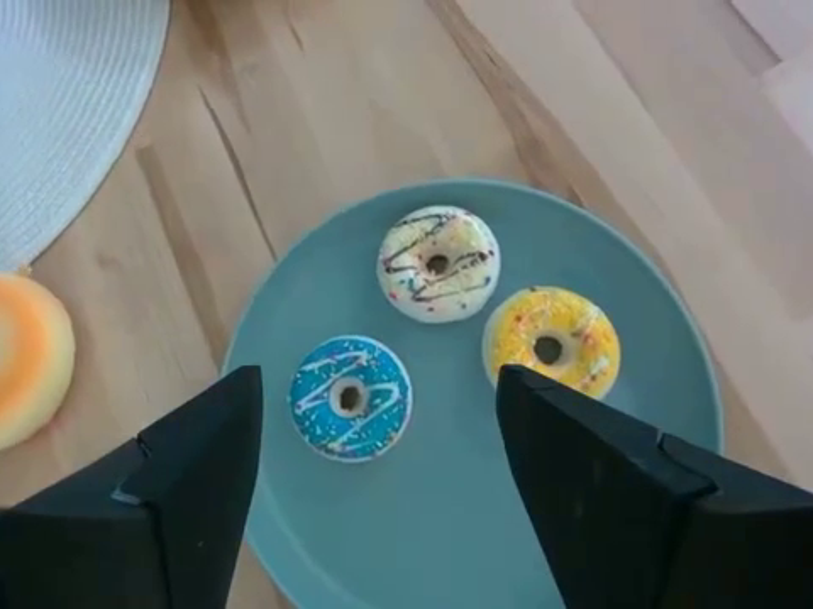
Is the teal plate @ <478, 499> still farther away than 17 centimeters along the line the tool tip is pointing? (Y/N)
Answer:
N
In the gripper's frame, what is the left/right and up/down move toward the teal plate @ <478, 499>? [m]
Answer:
Right by 0.044 meters, down by 0.091 meters
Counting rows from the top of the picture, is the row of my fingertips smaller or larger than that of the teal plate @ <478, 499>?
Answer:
Smaller
